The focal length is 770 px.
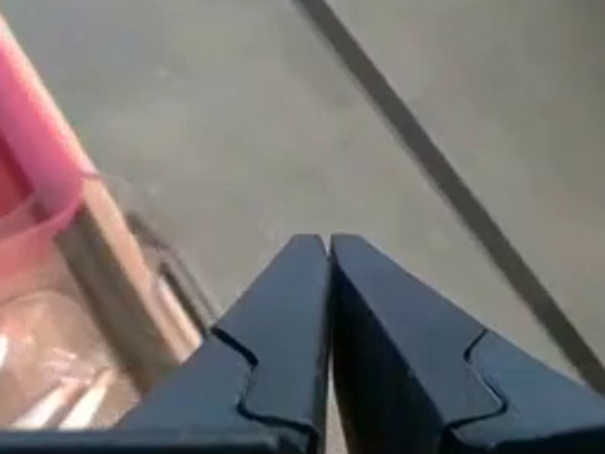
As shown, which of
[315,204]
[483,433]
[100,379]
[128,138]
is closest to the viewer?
[483,433]

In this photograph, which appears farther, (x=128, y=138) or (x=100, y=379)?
(x=128, y=138)

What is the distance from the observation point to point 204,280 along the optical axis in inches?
54.76

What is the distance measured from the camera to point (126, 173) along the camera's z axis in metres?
1.412

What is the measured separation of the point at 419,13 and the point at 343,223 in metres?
0.697

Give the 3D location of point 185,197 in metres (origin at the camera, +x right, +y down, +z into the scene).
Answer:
(-0.220, -0.058, 1.444)

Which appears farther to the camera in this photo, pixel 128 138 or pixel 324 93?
pixel 324 93

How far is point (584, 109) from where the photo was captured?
205.9 cm

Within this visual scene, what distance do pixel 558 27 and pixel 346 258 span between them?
7.465 ft

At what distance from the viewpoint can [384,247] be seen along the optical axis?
5.220 ft

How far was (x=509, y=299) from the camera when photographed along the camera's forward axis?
5.490ft

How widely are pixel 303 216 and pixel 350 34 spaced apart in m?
0.529

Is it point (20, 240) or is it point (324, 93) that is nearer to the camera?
point (20, 240)

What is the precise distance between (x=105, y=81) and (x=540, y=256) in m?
1.020

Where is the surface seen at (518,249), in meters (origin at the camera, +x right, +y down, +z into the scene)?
(0.477, 0.045, 1.743)

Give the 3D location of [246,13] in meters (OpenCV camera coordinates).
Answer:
(-0.126, -0.485, 1.706)

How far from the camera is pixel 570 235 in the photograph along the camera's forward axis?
1832 mm

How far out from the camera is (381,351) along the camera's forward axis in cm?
8.1

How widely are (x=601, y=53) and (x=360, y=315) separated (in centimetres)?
234.3

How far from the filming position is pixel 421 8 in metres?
1.968

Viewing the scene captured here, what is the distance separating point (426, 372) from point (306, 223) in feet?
4.804

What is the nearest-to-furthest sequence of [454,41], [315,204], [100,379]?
[100,379] → [315,204] → [454,41]

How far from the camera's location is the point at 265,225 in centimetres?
149.4
